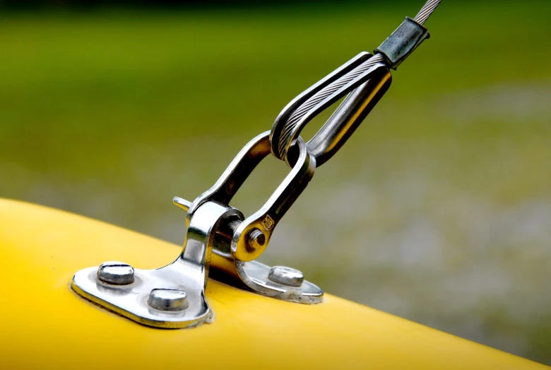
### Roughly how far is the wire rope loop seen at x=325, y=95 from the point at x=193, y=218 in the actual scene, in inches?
1.9 inches

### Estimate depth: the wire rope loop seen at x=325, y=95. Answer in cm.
25.0 centimetres

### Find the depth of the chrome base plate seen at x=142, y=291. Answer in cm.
22.2 centimetres

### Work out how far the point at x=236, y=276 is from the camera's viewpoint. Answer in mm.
241 millimetres

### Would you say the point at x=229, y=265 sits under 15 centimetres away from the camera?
No

